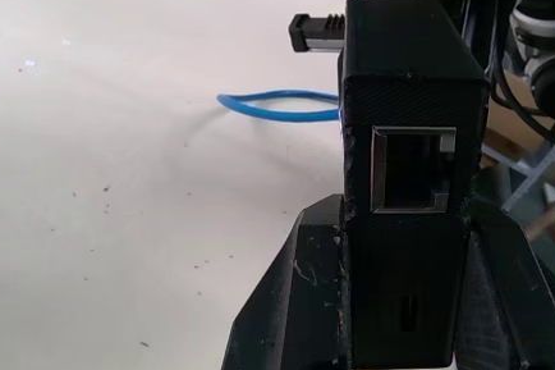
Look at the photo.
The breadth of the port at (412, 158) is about 1.2 cm.
